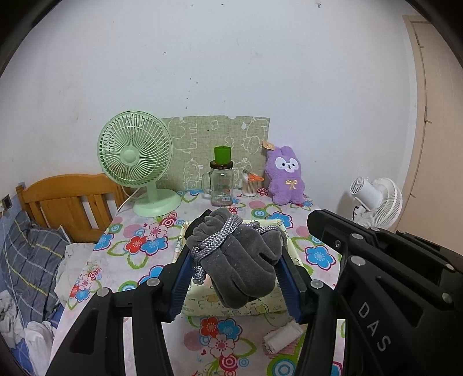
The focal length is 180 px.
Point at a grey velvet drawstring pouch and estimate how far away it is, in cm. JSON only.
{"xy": [240, 260], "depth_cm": 9.3}
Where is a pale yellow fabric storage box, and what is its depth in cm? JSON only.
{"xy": [200, 304], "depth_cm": 21.9}
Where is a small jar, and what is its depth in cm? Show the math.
Position in the image: (250, 185)
Opposite edges: (245, 196), (254, 173)
Size in pixels = sqrt((254 - 245)^2 + (196 - 173)^2) = 25 px
Physical size ≈ 9.3 cm
Distance from the camera = focal length * physical size / size in pixels = 180 * 9.3 / 25 = 67.0 cm
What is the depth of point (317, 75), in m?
0.520
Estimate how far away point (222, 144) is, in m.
0.630
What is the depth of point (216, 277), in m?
0.089
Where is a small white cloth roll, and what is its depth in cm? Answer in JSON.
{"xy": [282, 337], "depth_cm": 20.8}
